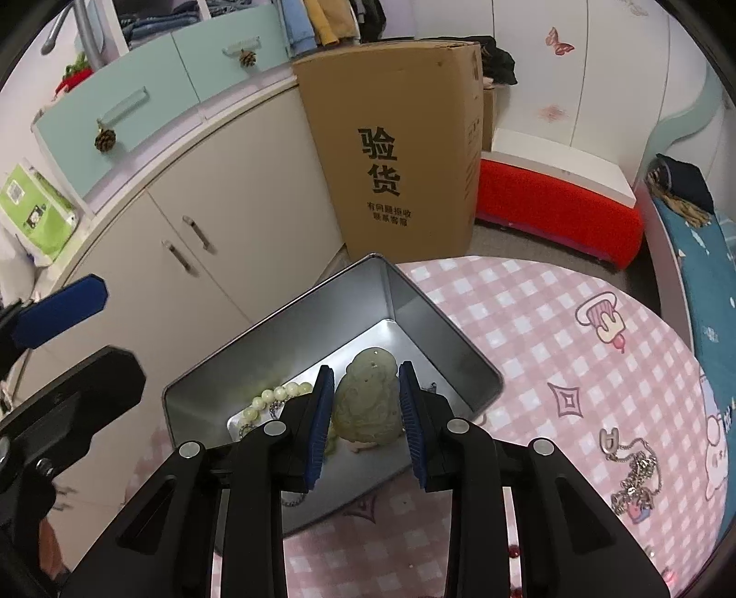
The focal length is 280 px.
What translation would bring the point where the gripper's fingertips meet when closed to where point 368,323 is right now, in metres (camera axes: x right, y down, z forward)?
(0.002, -0.025, 0.060)

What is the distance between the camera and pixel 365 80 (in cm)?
50.6

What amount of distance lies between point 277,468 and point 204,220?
25.21 inches

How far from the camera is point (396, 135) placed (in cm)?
61.7

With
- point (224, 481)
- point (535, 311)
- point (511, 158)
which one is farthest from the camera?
point (511, 158)

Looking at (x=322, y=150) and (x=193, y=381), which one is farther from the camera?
(x=322, y=150)

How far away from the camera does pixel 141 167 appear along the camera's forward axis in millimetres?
439

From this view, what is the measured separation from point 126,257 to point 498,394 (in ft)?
2.009

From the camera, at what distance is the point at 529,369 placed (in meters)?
0.158

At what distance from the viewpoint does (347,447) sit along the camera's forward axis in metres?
0.149

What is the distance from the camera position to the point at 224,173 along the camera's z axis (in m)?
0.549

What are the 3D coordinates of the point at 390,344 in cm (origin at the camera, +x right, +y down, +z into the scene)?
(1.8, 2.5, 18.6)

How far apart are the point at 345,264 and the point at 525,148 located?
2.968 feet

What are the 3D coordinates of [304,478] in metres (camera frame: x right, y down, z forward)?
(-0.015, 0.045, 0.064)

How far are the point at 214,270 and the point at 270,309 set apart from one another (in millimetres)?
272

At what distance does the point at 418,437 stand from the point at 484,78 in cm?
107.3

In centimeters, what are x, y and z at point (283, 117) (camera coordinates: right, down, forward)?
(-21.6, -51.0, 62.1)

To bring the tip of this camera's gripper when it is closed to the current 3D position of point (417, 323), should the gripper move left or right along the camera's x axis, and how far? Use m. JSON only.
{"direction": "right", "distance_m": 0.028}

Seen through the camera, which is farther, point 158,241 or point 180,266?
point 180,266

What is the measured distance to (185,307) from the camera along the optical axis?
576mm

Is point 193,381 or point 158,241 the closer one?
point 193,381

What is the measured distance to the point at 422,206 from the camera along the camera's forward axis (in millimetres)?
781

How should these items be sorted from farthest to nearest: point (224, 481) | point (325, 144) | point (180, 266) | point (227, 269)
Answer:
point (325, 144) → point (227, 269) → point (180, 266) → point (224, 481)

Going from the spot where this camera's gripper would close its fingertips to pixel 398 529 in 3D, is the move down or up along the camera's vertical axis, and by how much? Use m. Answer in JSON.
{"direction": "down", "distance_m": 0.087}

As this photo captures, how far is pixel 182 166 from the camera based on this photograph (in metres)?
0.449

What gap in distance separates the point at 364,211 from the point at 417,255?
9.34 inches

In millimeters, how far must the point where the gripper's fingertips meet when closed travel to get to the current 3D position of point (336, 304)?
48
